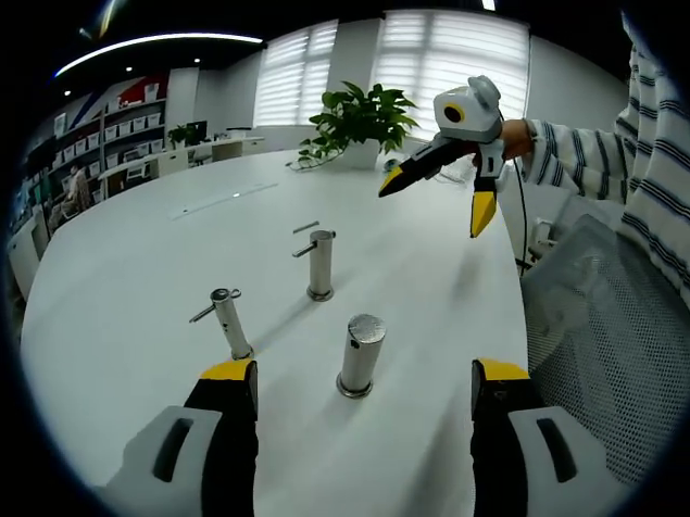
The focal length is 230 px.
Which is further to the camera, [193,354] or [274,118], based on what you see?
[274,118]

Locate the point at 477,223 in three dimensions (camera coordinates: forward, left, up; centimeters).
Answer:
(18.5, -12.2, 3.3)

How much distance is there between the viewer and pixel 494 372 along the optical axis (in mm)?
81

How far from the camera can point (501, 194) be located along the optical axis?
182.0 centimetres

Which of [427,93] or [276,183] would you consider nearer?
[276,183]

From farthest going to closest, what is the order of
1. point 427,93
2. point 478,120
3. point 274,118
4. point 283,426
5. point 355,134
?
point 274,118 > point 427,93 > point 355,134 > point 478,120 > point 283,426

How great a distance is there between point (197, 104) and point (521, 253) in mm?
6135

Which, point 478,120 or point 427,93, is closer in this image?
point 478,120

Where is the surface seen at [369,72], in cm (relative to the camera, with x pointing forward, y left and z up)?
(202.6, -24.6, 220.1)

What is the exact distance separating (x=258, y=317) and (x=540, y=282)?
1.204 ft

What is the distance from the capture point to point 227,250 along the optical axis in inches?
10.97

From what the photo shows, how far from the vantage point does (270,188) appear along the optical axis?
0.533m

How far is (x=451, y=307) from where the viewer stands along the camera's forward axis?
225mm

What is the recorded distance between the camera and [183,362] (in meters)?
0.136

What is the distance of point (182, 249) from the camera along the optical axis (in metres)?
0.270

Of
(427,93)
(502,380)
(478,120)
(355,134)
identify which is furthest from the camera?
(427,93)

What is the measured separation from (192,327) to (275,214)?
26.4 cm

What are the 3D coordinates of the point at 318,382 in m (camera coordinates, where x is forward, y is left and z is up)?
(0.146, 0.020, -0.089)

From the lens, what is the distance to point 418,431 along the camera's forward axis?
0.115 m

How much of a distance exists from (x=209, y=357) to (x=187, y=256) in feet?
0.559

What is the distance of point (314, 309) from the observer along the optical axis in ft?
0.689

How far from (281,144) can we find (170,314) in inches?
143.26

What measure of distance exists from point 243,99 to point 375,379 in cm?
485.0
